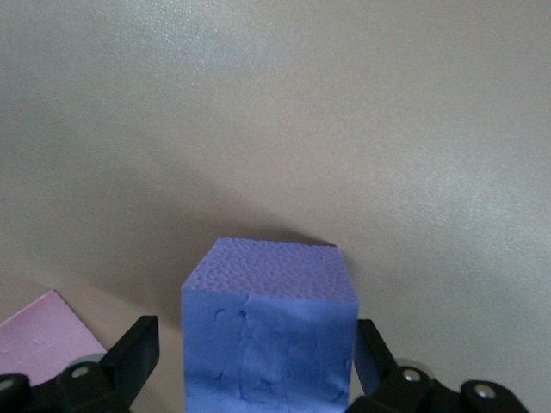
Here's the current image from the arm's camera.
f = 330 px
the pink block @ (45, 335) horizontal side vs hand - left
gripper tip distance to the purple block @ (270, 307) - 0.06 m
